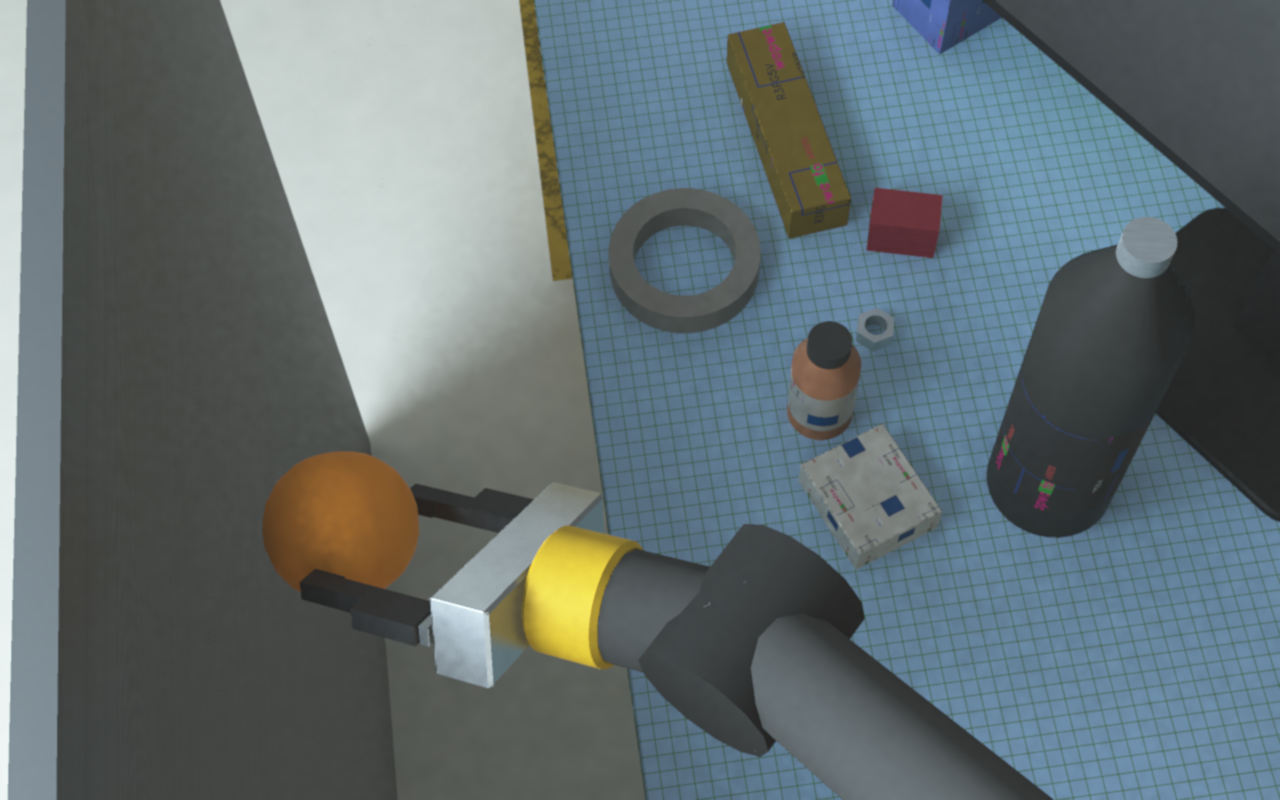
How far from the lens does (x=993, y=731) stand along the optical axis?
1.203 m

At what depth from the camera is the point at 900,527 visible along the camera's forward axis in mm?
1241

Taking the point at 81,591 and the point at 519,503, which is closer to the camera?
the point at 81,591

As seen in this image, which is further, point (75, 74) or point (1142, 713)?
point (1142, 713)

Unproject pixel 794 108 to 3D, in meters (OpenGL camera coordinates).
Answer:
(0.117, 0.221, -1.393)

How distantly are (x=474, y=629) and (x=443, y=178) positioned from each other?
1510 millimetres

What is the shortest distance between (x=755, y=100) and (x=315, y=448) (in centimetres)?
55.0

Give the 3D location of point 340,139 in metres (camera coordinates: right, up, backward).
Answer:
(-0.387, 0.336, -2.373)

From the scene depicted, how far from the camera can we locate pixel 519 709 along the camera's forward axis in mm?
2014

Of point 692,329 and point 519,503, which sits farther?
point 692,329

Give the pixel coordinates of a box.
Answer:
(787, 131)

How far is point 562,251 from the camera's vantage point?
2.210 meters

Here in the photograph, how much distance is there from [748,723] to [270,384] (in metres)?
0.715

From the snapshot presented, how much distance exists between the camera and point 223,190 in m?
1.361

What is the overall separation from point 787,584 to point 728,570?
30 millimetres

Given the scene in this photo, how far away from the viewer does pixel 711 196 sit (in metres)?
1.374

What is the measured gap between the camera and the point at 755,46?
1.421 metres

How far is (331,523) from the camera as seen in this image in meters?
0.953
